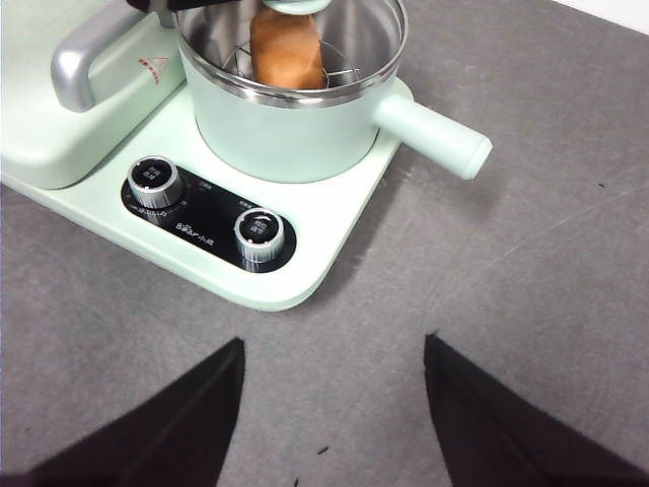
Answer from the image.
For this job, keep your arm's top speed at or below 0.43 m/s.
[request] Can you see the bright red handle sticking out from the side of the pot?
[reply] The handle sticking out from the pot is pale mint green, not bright red.
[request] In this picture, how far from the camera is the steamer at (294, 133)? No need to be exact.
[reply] Seen from the camera, the steamer at (294, 133) lies at a depth of 307 millimeters.
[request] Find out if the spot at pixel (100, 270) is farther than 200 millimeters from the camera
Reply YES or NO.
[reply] YES.
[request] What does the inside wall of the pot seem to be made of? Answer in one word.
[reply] Metal
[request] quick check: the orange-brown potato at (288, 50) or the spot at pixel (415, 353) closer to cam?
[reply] Weighing the orange-brown potato at (288, 50) against the spot at pixel (415, 353) for camera distance, the nearer is the orange-brown potato at (288, 50).
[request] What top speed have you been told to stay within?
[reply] 0.43 m/s
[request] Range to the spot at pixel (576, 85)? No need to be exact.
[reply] The spot at pixel (576, 85) has a depth from the camera of 535 millimeters.
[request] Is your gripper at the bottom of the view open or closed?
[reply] It is open
